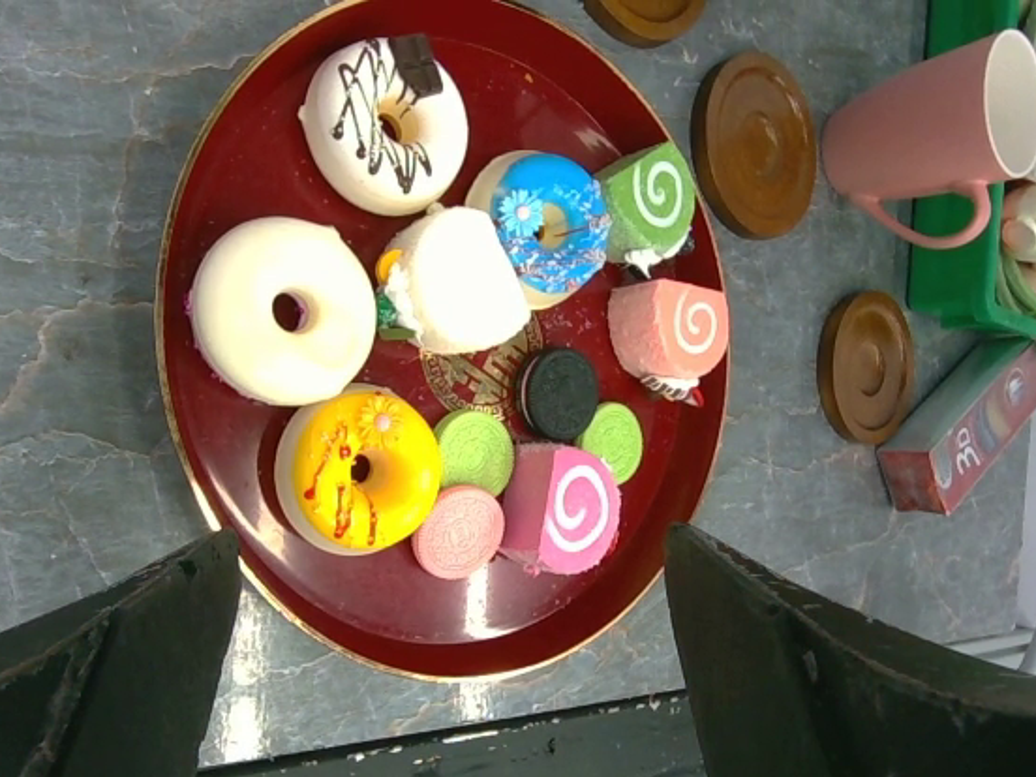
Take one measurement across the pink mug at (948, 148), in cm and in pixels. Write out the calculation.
Actual size ≈ 10.5 cm
Endpoints: (909, 69), (985, 222)
Size in the image = √((985 − 909)² + (222 − 69)²) = 171 px
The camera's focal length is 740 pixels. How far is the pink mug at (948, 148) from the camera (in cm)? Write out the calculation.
Distance from the camera = focal length × actual size / size in the image = 740 × 10.5 / 171 = 45.4 cm
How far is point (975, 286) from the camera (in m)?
0.51
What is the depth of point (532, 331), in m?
0.36
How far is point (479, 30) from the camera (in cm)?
32.7
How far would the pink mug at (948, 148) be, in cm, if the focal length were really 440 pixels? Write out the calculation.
Distance from the camera = focal length × actual size / size in the image = 440 × 10.5 / 171 = 27.0 cm
